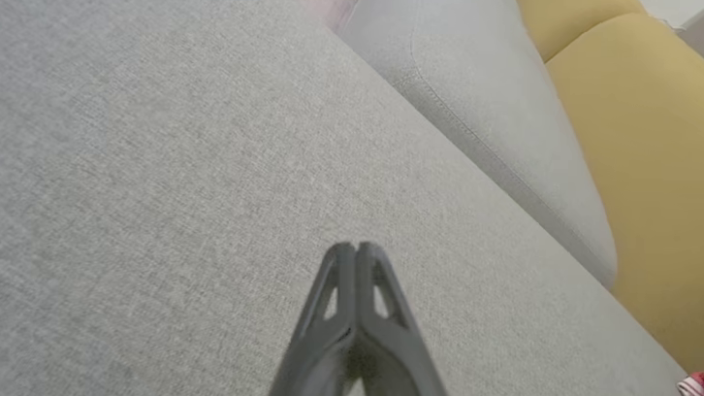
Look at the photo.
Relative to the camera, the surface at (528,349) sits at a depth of 299 mm.
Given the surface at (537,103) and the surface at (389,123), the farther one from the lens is the surface at (537,103).
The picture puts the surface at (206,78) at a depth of 237 mm.
